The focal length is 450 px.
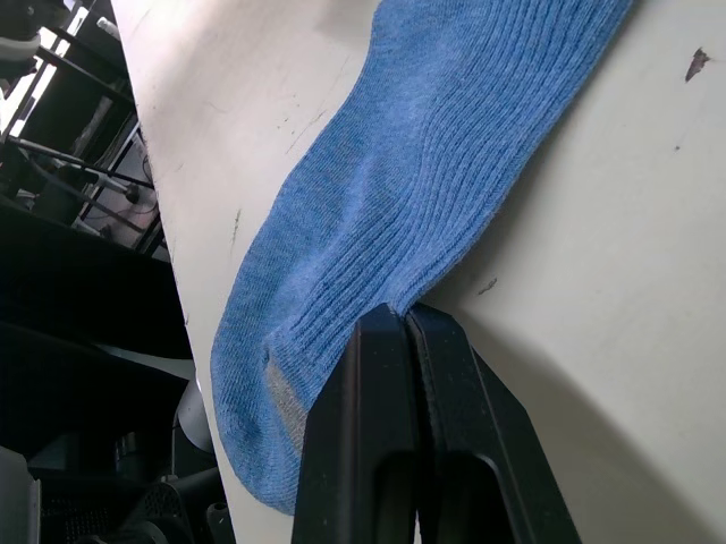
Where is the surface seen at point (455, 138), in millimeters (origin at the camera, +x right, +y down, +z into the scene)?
(22, -32, 105)

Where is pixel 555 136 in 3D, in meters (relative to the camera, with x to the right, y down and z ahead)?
(0.042, -0.030, 0.096)

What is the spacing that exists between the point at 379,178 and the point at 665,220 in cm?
6.6

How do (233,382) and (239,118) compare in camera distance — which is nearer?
(233,382)

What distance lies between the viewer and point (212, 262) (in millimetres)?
182

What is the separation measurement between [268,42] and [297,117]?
6.8 cm

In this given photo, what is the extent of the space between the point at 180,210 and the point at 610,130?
18.9 centimetres

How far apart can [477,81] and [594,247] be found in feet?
0.165

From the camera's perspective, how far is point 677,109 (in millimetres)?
86

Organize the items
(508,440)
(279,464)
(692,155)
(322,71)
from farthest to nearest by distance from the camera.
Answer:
(322,71)
(279,464)
(692,155)
(508,440)

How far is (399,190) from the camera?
0.113 metres

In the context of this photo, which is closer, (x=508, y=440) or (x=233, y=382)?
(x=508, y=440)

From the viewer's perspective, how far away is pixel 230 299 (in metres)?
0.144

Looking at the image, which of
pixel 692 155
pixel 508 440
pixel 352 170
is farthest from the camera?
pixel 352 170

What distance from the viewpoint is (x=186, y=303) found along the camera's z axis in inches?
7.32

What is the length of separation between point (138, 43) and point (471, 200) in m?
0.394

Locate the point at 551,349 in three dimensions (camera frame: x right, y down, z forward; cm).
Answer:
(3.7, 1.5, 8.7)

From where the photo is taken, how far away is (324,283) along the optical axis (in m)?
0.111

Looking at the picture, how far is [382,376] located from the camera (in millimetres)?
67

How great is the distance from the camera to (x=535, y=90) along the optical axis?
0.099 meters

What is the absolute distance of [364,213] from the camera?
11.5cm

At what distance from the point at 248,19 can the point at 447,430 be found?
249mm

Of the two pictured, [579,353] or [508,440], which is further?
[579,353]
